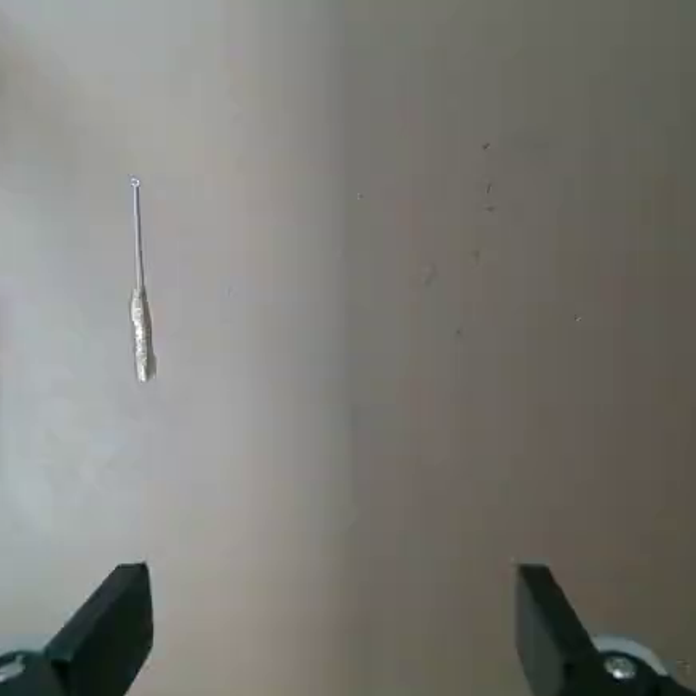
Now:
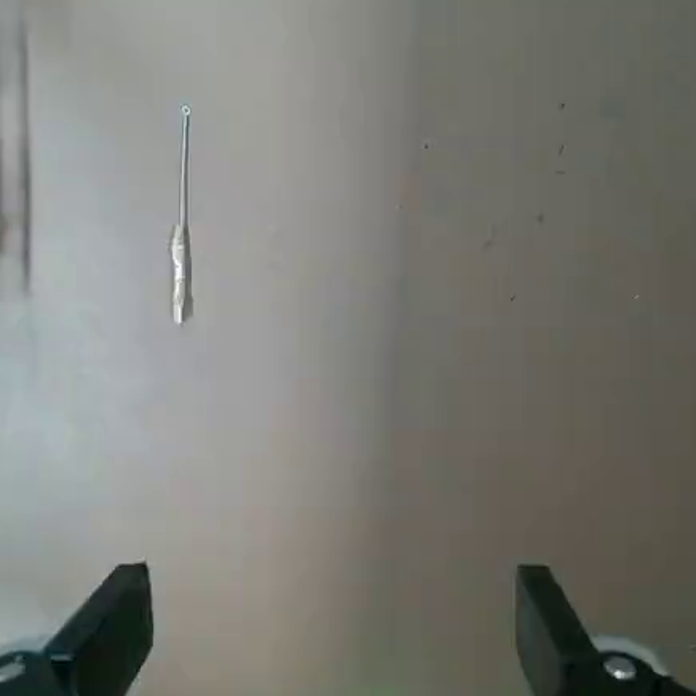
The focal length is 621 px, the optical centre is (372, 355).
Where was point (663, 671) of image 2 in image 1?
on the gripper
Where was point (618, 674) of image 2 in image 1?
on the gripper
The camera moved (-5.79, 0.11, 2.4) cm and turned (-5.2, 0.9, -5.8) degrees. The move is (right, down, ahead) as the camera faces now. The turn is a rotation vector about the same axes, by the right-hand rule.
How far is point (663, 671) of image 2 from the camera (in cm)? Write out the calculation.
In image 1: it moves with the camera, so can't triangulate
Estimated depth ≈ 63.1 cm
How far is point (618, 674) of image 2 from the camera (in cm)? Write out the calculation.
In image 1: it moves with the camera, so can't triangulate
Estimated depth ≈ 9.4 cm
